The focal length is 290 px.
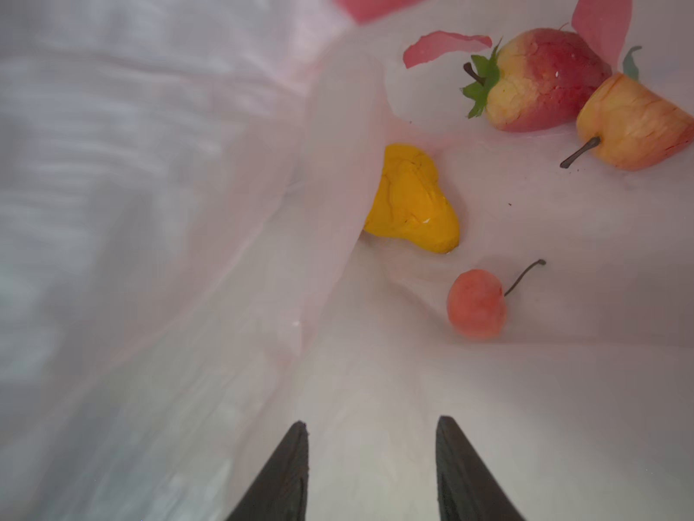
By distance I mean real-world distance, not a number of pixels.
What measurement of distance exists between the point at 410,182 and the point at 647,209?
5.49 inches

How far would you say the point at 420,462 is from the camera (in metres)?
0.19

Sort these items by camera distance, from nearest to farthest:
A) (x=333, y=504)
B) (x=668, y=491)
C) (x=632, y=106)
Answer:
1. (x=668, y=491)
2. (x=632, y=106)
3. (x=333, y=504)

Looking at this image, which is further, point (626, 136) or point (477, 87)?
point (477, 87)

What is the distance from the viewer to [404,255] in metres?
0.23

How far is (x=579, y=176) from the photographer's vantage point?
0.19 meters

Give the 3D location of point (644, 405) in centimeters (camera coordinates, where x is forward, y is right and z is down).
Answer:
(14.8, 15.2, 7.0)

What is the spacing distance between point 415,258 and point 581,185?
0.380ft

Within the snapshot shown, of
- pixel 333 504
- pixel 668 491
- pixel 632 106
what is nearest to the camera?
pixel 668 491

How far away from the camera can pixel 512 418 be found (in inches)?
6.75

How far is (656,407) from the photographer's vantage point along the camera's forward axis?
0.479ft

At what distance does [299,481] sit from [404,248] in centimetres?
18.0

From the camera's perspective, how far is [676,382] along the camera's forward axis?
14.6cm

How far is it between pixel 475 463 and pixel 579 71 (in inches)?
9.34

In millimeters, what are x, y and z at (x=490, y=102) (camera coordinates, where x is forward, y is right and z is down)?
(219, 107, -110)

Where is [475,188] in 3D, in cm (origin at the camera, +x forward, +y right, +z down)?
(22.5, 9.8, -5.2)

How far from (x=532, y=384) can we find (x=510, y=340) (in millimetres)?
26

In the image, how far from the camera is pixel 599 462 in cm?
14.9

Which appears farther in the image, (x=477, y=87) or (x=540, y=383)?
(x=477, y=87)

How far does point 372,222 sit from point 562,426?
0.17 metres

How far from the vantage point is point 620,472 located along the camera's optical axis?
0.14 metres

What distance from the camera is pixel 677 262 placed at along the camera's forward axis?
160 millimetres

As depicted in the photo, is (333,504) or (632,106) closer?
(632,106)
